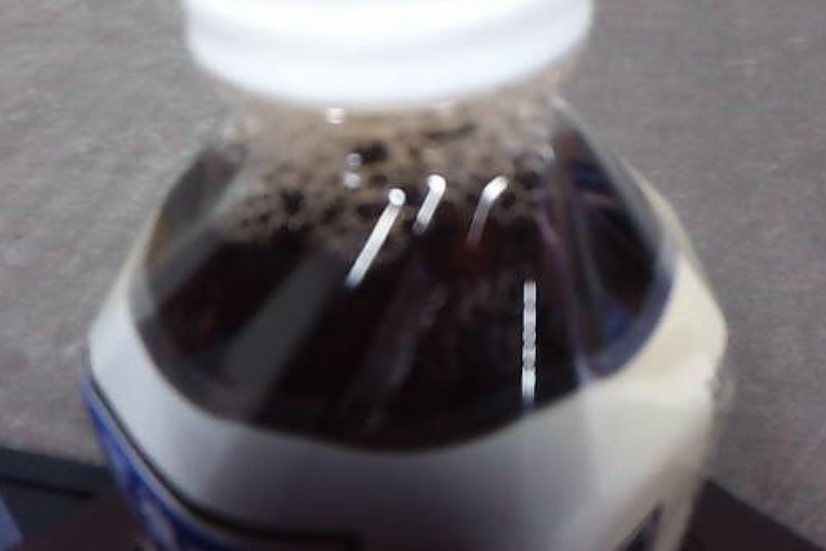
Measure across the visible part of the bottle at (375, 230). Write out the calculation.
Real span: about 25.2 cm
Opposite edges: (145, 230), (683, 232)
Span in pixels = sqrt((683 - 145)^2 + (232 - 230)^2) = 538 px
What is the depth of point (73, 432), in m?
0.278
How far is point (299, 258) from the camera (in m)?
0.198
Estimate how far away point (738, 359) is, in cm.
28.3
